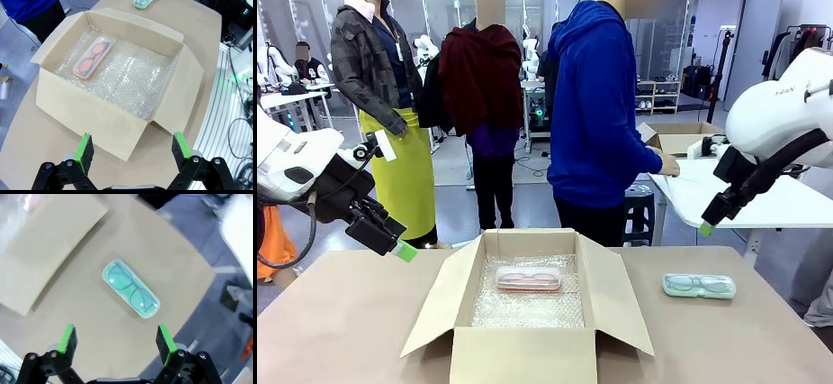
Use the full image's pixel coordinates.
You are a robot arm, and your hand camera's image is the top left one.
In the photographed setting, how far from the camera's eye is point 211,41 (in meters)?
0.51

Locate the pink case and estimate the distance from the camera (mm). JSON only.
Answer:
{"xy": [91, 57], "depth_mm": 449}

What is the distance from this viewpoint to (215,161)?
0.09 meters

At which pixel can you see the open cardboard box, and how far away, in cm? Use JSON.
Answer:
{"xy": [91, 115], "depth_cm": 34.8}

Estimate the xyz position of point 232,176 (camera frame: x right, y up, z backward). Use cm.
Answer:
(50.2, -37.1, -46.5)

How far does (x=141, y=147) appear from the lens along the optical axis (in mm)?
390

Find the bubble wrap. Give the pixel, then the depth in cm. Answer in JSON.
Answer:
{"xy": [134, 83], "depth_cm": 43.8}

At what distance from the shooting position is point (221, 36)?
5.444 ft

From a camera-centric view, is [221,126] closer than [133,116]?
No

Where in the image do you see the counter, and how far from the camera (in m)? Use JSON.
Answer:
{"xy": [48, 158], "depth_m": 0.376}

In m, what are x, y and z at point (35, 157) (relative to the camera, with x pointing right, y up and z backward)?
(-0.301, -0.198, -0.376)

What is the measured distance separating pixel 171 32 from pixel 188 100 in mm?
217

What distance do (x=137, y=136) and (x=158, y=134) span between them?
102 mm

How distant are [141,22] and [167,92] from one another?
0.26 m

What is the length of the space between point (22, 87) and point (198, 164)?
191.5 centimetres

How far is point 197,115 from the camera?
0.42 meters

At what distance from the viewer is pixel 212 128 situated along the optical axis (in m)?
0.55

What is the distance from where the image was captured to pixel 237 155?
0.50 m

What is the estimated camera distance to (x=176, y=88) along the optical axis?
0.34 m

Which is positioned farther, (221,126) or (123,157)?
(221,126)

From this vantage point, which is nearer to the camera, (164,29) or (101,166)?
(101,166)
